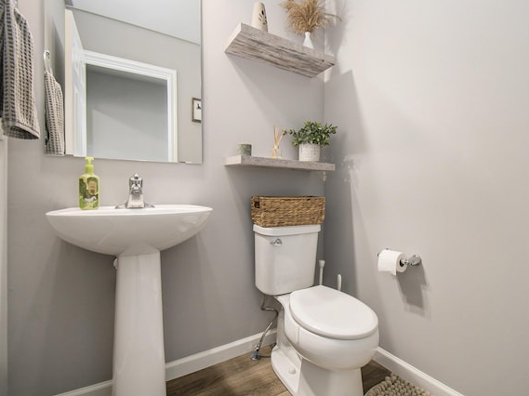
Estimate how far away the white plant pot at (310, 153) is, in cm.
162.5
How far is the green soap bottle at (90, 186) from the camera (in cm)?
108.1
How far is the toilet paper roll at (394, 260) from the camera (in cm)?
130.7
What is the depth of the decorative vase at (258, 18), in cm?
143.9
